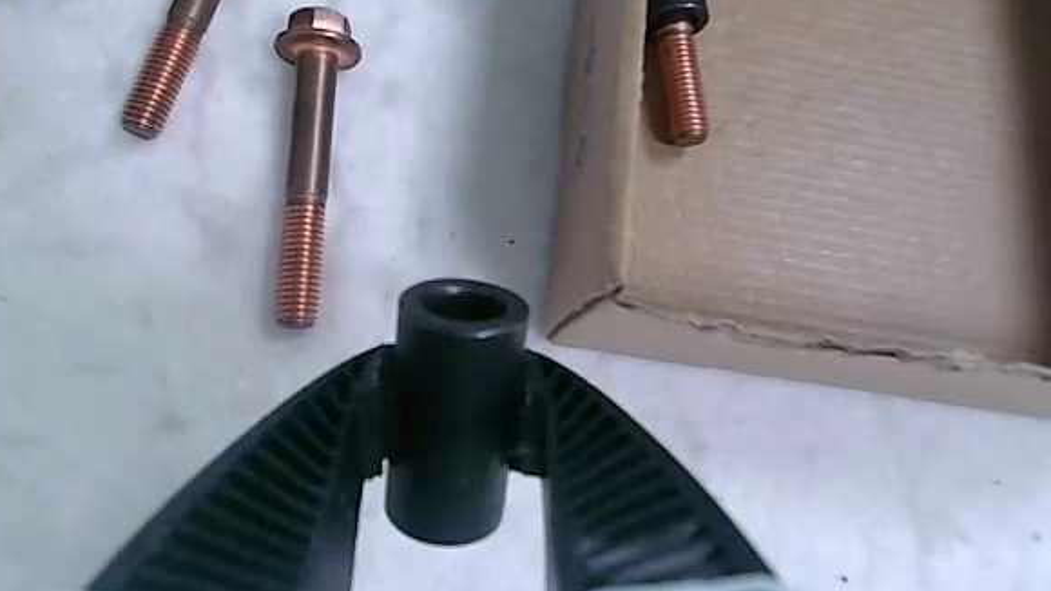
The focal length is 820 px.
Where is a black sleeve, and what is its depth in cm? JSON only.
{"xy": [459, 339], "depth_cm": 11.4}
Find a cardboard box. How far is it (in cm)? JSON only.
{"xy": [602, 86], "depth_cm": 17.1}
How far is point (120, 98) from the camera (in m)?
0.20
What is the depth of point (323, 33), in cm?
19.0
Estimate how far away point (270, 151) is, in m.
0.20
